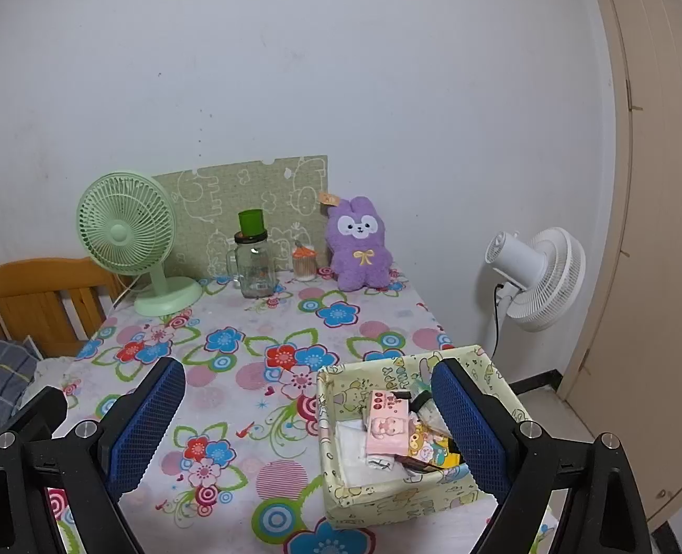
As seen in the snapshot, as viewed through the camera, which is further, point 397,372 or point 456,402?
point 397,372

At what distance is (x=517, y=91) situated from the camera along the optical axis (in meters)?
0.706

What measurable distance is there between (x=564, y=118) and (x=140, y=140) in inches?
48.16

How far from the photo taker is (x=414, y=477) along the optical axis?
20.8 cm

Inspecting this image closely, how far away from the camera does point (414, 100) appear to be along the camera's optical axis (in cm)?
69.1

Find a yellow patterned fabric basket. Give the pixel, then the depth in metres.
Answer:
[420,492], 0.213 metres

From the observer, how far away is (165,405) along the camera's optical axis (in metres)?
0.090

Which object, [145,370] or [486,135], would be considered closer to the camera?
[145,370]

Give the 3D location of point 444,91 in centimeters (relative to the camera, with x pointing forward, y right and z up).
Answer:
(68.9, 27.3, 46.2)

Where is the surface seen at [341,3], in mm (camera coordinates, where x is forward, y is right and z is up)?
(561, 23, 643)

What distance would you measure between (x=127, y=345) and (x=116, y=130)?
0.527 meters

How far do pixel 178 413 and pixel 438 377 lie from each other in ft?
1.314

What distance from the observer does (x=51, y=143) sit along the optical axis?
0.550 metres

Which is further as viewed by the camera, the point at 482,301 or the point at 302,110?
the point at 482,301

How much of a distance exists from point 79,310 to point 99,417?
58.6 cm

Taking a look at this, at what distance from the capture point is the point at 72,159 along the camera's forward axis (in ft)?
1.932

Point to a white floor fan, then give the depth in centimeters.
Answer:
(538, 277), 71.6 centimeters

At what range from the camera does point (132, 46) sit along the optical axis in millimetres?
509

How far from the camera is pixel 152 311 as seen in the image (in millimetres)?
620
